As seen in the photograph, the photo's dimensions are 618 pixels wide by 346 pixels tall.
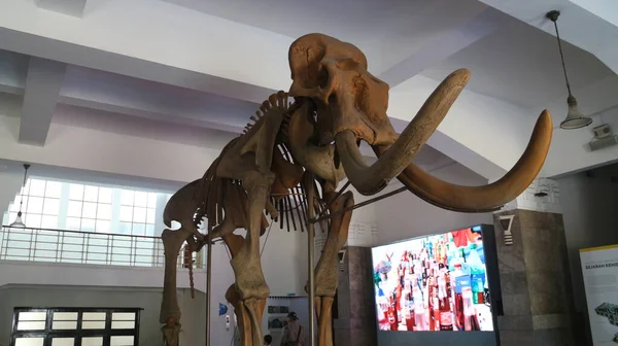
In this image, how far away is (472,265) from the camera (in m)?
7.41

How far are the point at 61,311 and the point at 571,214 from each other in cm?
990

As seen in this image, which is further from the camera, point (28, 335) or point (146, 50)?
point (28, 335)

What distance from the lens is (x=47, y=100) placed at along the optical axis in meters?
6.04

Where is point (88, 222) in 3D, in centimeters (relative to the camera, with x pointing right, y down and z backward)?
(-502, 114, -1185)

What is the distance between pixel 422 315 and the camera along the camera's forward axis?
26.8 feet

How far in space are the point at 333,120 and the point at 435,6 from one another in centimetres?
305

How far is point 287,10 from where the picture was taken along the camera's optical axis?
5004mm

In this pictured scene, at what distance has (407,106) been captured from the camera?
630 cm

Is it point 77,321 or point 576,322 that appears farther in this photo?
point 77,321

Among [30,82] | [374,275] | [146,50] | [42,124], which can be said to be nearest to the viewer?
[146,50]

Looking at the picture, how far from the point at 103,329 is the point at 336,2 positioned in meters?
9.29

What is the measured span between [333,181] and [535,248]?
17.3ft

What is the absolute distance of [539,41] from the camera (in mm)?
5652

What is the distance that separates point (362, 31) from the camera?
5371mm

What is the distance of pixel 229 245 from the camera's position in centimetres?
360

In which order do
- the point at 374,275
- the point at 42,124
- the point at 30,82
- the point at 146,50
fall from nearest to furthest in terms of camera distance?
the point at 146,50 < the point at 30,82 < the point at 42,124 < the point at 374,275

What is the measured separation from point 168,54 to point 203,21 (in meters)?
0.54

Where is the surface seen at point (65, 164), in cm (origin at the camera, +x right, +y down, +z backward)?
(-356, -13, -762)

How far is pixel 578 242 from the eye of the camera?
7.64 m

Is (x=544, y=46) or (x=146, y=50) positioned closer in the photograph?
(x=146, y=50)

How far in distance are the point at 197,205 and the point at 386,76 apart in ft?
8.00

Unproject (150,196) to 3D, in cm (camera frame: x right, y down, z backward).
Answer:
(-388, 57, -1281)
